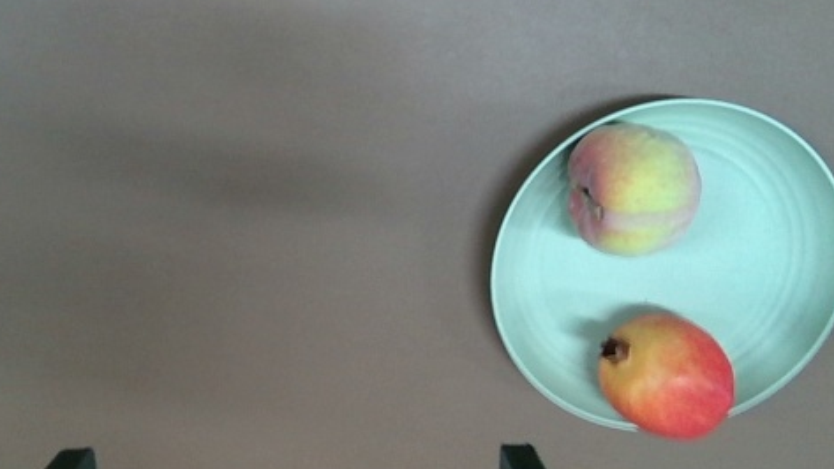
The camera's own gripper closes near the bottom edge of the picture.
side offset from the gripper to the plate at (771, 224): Right by 29.2 centimeters
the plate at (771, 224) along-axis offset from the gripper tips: 27.9 centimeters
